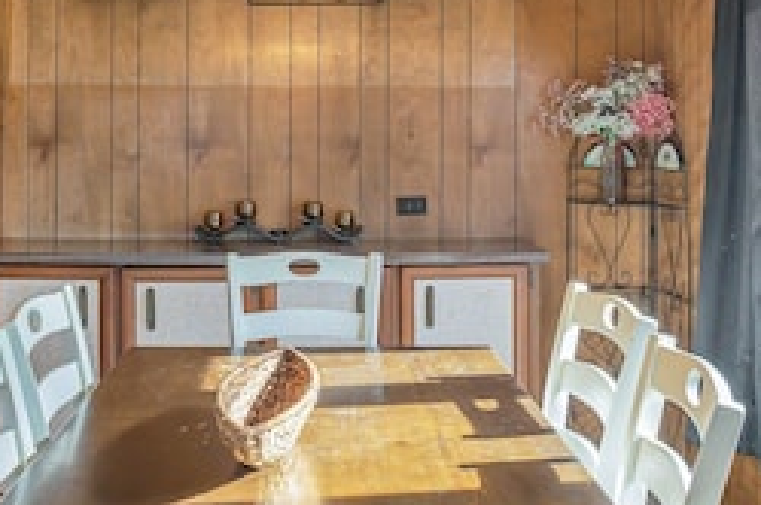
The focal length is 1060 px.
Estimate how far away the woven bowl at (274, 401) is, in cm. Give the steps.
Opposite edges: (266, 351), (266, 467)
Physical size ≈ 19.4 cm
Size in the image = 467 - 351 = 116 px
Distance from the camera = focal length * physical size / size in the image = 1060 * 19.4 / 116 = 177.3 cm
